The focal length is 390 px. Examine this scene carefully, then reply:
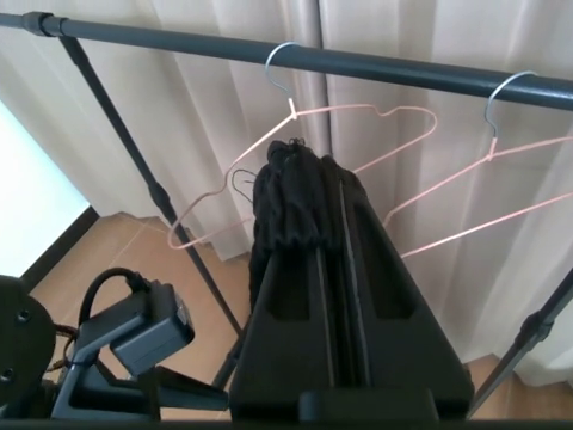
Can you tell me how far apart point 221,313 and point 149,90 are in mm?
902

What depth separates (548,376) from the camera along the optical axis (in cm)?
112.9

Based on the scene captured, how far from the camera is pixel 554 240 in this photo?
773mm

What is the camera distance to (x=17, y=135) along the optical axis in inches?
59.74

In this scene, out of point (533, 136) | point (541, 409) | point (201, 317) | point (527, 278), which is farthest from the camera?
point (201, 317)

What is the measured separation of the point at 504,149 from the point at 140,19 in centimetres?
77.0

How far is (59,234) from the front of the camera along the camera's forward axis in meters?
1.80

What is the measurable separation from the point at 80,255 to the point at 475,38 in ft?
6.12

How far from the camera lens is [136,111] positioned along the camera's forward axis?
1.12m

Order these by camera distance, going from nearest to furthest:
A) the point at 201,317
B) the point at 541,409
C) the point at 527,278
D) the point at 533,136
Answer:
the point at 533,136
the point at 527,278
the point at 541,409
the point at 201,317

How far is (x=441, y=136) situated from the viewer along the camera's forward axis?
0.68m

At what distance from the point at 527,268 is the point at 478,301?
7.62 inches

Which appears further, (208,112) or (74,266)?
(74,266)

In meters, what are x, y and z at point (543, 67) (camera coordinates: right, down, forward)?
(0.362, -0.208, 0.534)

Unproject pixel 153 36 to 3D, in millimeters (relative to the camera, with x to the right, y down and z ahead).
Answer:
(-161, -217, 478)

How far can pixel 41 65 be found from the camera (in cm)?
120.3

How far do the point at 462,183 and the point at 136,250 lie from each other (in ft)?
4.97

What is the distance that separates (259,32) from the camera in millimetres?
718

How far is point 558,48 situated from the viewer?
1.659 feet

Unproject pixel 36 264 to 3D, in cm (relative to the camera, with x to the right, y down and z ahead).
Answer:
(-110.0, 21.9, 173.9)

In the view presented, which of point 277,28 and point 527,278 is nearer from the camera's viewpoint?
point 277,28

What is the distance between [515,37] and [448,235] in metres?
0.48

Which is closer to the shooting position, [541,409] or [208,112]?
[208,112]
